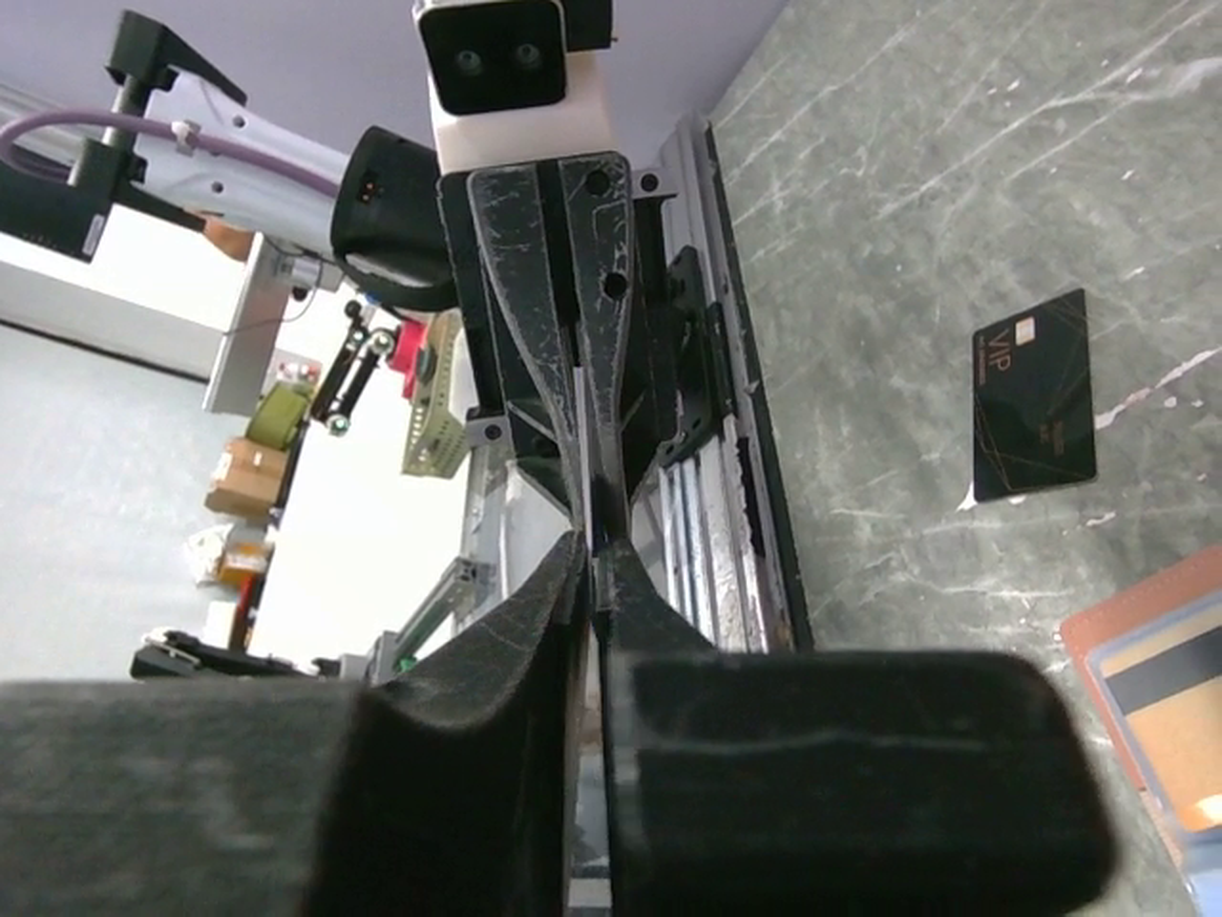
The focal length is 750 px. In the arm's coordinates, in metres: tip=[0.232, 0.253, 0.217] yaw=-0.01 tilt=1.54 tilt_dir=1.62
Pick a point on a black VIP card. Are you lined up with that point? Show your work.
Black VIP card: at (1033, 405)
Where the gripper would land if lowered straight down: (1158, 700)
Error right in the picture ≈ -0.006 m
Error up in the picture ≈ 0.127 m
Picture right, in the arm's axes = (cos(yaw), sin(yaw)) = (cos(-0.01), sin(-0.01)) = (1.000, -0.010)
Picture up, in the arm's axes = (-sin(yaw), cos(yaw)) = (0.010, 1.000)
Move = error right × picture right + error up × picture up = -0.006 × (1.000, -0.010) + 0.127 × (0.010, 1.000) = (-0.005, 0.127) m
Goal = tip + move = (0.232, 0.253) + (-0.005, 0.127) = (0.227, 0.380) m
Distance to move = √((-0.005)² + 0.127²) = 0.127 m
Lined up (within 0.02 m)? 0.127 ≥ 0.02, so no
